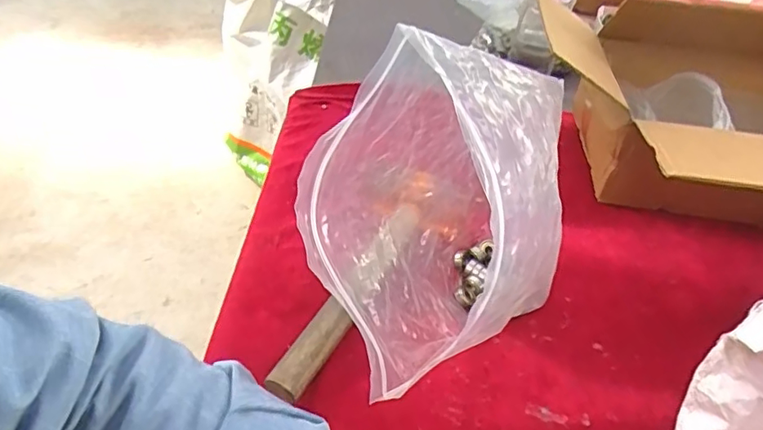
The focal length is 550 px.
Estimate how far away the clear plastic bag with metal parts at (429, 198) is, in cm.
39.5
